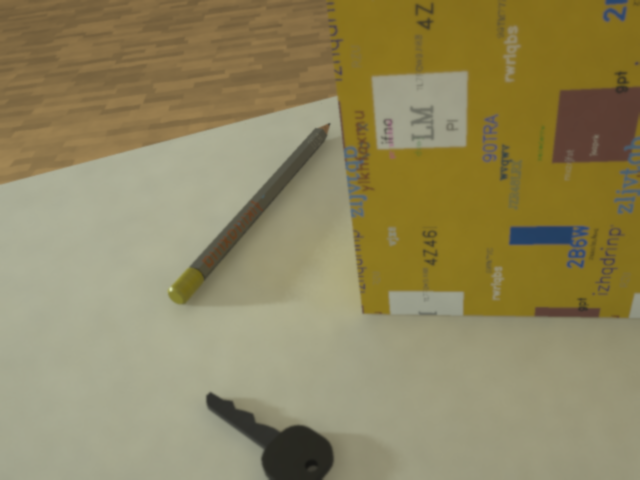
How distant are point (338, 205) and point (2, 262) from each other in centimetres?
15.8

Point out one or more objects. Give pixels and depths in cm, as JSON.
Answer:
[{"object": "key", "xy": [278, 446], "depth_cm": 19.7}]

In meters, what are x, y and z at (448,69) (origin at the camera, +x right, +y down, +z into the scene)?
(0.035, -0.047, 0.178)

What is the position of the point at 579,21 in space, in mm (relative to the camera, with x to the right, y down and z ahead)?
(66, -56, 165)

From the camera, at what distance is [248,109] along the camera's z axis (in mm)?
1397

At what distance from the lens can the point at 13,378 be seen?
23.9 cm

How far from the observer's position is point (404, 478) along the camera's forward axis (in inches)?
7.39

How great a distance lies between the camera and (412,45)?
0.17m

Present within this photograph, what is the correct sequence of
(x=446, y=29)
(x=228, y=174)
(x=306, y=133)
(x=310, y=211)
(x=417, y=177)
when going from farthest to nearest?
(x=306, y=133) → (x=228, y=174) → (x=310, y=211) → (x=417, y=177) → (x=446, y=29)

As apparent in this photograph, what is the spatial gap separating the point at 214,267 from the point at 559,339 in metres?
0.14

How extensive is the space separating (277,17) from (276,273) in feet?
5.61

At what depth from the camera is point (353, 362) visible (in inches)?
8.85

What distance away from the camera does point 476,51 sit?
17.3cm

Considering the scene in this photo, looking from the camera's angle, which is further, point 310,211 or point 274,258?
point 310,211

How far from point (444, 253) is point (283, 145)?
0.16m

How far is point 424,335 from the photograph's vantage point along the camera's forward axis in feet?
0.76

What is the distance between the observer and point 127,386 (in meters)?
0.23

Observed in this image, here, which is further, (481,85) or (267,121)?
(267,121)
